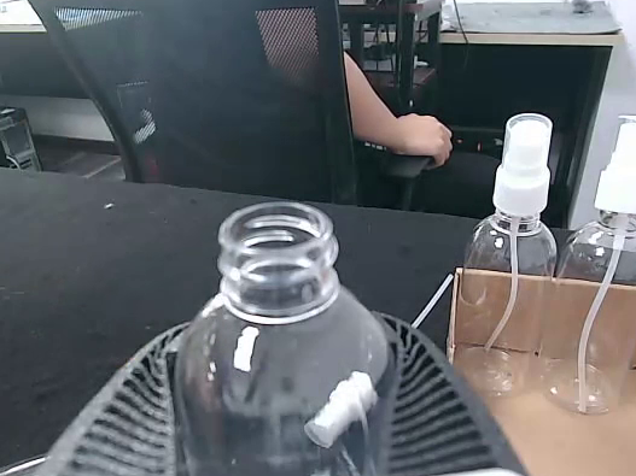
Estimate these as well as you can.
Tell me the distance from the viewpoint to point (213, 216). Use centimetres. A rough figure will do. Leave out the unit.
53
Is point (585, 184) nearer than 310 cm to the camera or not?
Yes
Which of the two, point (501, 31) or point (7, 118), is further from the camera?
point (7, 118)
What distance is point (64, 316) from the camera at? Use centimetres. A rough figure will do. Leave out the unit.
40
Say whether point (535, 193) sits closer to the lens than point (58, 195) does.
Yes
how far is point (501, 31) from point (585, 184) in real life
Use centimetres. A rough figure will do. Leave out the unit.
71
